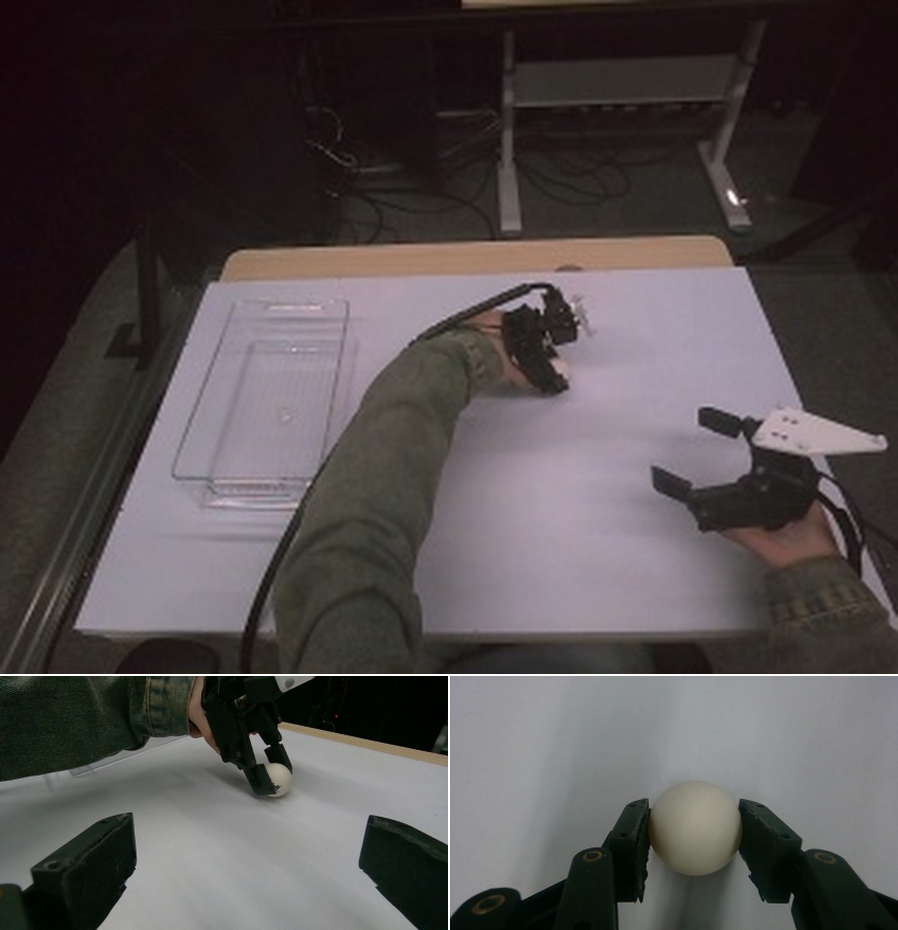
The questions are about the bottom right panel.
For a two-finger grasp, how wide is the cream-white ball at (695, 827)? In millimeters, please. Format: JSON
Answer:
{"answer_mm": 35}
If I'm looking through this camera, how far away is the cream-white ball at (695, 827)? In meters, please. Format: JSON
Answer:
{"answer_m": 0.073}
